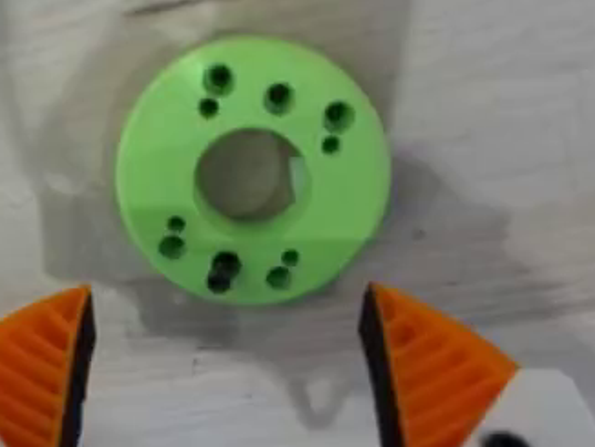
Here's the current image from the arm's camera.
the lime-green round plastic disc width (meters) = 0.087
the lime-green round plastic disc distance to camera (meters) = 0.201
